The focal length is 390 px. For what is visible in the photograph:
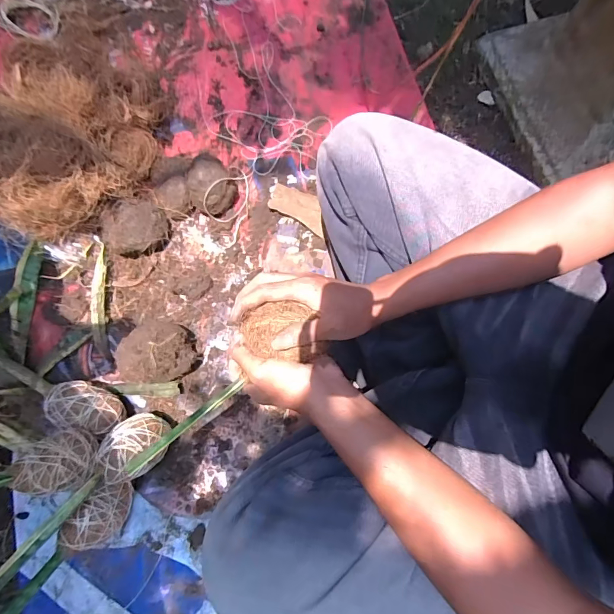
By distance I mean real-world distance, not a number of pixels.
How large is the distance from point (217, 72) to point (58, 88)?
27.6 cm

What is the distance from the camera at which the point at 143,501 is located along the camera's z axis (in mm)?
520

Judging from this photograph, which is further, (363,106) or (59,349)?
(363,106)

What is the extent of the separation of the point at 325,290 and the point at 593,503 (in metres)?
0.272

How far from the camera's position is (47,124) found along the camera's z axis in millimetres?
479

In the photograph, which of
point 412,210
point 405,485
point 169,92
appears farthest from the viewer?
point 169,92

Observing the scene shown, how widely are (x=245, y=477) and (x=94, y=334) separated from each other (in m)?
0.354

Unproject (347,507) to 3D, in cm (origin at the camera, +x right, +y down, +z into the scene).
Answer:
(3.3, 16.3, 31.5)

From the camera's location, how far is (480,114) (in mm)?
653

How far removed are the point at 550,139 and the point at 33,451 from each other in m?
0.810

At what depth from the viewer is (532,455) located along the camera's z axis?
328 millimetres

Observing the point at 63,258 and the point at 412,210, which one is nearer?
the point at 412,210

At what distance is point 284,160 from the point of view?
649mm

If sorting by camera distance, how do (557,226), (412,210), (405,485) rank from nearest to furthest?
(405,485), (557,226), (412,210)

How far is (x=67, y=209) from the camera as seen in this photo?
510mm

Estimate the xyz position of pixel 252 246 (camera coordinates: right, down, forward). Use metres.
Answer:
(-0.086, -0.096, 0.613)

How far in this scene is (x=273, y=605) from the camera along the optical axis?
0.936 feet

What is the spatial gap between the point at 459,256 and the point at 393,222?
0.092 metres

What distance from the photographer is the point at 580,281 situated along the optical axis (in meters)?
0.370

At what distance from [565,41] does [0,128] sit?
76.1 cm

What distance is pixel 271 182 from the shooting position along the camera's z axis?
2.104 ft

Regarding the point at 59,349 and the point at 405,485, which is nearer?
the point at 405,485

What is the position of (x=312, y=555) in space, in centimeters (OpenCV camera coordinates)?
(0.4, 18.9, 29.5)
